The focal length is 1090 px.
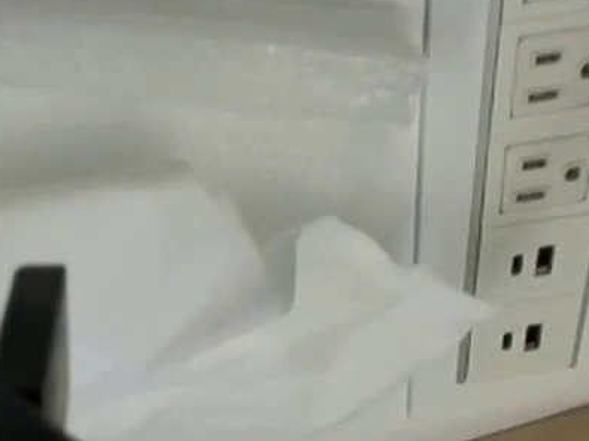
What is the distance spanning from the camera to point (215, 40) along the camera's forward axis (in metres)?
0.26

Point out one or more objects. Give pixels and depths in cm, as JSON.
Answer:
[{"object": "outlet strip", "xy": [547, 105], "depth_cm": 32.4}, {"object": "crumpled white napkin", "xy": [146, 276], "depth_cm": 32.5}]

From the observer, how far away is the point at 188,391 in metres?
0.37

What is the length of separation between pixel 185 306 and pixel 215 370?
39 mm

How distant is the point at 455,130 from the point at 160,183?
0.286ft

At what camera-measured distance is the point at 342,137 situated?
1.023 ft

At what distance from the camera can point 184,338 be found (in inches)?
13.39

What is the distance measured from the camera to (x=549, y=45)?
0.31m

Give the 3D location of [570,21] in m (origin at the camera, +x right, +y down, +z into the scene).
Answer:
(0.073, -0.054, 0.305)

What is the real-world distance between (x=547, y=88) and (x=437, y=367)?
0.395 ft

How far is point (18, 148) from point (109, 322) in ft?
0.23

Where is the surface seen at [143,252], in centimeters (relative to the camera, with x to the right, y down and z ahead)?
(-4.5, 0.9, 32.0)

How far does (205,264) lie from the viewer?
0.33m

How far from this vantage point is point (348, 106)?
282 millimetres

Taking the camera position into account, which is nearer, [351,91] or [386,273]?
[351,91]

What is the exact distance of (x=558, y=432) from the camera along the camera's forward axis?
0.42 m

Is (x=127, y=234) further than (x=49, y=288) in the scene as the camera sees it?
Yes

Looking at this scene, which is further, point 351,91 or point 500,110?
point 500,110
